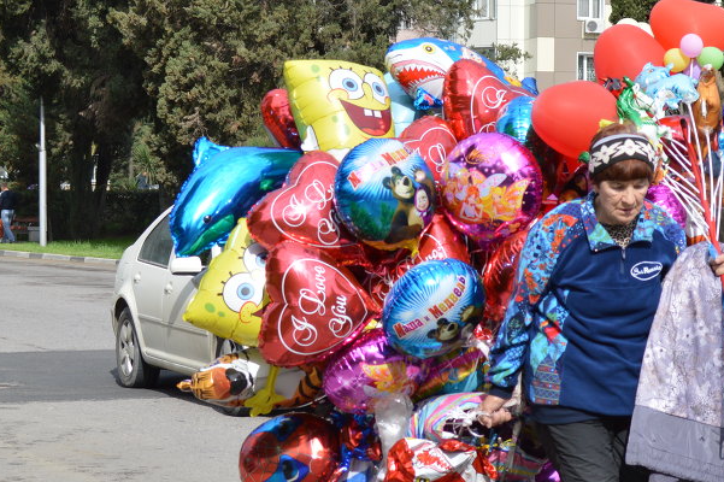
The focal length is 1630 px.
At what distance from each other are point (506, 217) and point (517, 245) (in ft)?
0.39

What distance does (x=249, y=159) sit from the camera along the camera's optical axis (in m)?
6.47

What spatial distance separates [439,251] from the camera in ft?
19.2

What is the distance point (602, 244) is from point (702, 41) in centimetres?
96

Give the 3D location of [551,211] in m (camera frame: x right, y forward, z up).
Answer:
(0.65, 5.62, 0.10)

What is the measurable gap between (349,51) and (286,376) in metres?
32.6

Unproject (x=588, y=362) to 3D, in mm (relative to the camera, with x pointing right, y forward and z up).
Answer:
(760, 5435, -406)

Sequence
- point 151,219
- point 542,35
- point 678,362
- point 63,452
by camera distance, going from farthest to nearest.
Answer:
point 542,35, point 151,219, point 63,452, point 678,362

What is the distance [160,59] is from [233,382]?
1335 inches

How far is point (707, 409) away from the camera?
538 centimetres

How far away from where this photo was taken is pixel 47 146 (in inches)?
1861

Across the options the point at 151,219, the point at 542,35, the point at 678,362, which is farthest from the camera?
the point at 542,35

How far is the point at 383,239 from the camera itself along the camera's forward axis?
19.0ft

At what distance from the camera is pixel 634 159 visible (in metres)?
5.32

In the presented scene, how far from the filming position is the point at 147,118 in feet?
142

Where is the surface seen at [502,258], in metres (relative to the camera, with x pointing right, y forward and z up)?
(0.51, 5.84, -0.06)

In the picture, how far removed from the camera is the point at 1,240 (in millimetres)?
50113

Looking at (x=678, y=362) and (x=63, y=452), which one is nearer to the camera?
(x=678, y=362)

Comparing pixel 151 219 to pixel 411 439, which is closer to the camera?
pixel 411 439

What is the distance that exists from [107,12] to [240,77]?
5.13 meters

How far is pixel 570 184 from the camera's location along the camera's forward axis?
597 centimetres

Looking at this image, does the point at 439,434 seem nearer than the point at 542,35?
Yes

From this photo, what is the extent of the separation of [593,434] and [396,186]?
3.61ft
